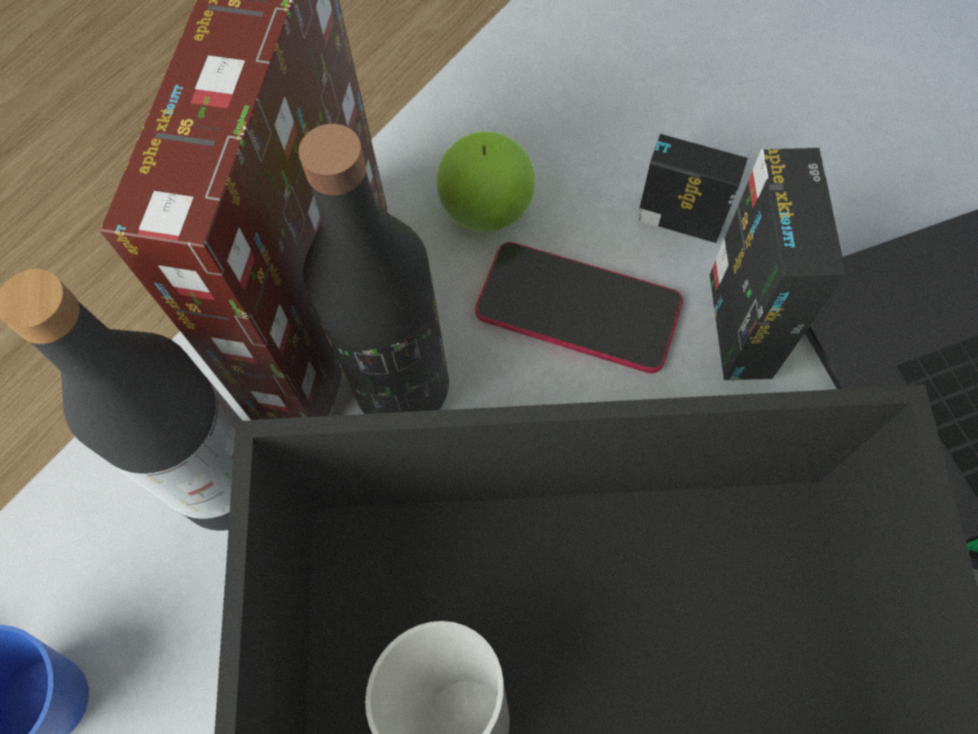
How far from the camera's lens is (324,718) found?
0.607 meters

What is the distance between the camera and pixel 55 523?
66.8cm

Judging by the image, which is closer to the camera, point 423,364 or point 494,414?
point 494,414

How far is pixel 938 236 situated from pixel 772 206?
10.04 inches

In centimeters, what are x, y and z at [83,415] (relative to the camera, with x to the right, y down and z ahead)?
(-21.6, 2.6, 47.3)

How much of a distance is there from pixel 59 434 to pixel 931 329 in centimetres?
142.8

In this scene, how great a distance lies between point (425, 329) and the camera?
567 millimetres

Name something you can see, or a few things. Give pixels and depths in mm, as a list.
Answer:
- phone (579, 307): 720 mm
- bottle (132, 398): 470 mm

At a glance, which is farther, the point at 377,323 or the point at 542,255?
the point at 542,255

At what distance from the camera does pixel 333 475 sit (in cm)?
58.9

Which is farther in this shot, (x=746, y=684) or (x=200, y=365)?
(x=200, y=365)

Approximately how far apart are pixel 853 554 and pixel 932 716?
0.123 metres

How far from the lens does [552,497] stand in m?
0.664

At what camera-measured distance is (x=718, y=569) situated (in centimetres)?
64.0

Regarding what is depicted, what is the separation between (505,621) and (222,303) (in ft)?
0.997

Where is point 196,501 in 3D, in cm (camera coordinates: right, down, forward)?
(-19.3, 8.9, 58.7)

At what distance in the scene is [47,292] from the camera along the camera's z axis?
40.2cm

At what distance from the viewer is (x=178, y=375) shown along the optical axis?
0.495 m
